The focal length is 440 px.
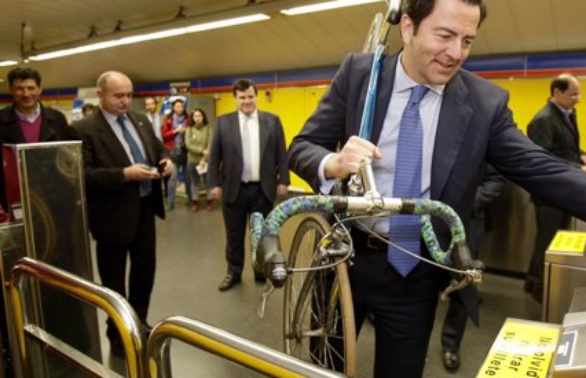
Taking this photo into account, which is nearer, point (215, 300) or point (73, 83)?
point (215, 300)

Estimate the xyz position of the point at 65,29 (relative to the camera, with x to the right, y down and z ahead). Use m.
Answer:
(-4.43, -3.16, 9.31)

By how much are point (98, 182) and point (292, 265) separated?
1.50 metres

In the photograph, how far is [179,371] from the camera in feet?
8.21

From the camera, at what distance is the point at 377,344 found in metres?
1.21

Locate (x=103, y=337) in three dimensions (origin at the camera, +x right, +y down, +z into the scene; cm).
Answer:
(-120, 95, 303)

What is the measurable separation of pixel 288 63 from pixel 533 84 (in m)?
4.47

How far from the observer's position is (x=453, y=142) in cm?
110

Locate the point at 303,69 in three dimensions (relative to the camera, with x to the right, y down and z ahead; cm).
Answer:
(22, -231, 853)

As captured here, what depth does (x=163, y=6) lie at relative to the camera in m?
7.42

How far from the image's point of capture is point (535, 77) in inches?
234

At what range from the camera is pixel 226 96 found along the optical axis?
10.2m

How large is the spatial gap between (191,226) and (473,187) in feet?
17.9

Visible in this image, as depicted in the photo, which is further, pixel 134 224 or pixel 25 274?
pixel 134 224

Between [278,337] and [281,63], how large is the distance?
672 cm

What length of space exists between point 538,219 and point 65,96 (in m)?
14.5

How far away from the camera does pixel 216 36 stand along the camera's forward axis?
840 centimetres

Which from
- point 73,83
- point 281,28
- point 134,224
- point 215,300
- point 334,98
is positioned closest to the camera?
point 334,98

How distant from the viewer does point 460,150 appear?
1.11 metres

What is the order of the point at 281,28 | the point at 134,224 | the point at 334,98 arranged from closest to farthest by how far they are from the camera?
the point at 334,98
the point at 134,224
the point at 281,28

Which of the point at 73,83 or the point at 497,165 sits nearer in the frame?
the point at 497,165

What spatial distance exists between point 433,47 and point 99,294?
0.98 meters

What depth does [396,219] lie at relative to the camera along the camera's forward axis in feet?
3.65
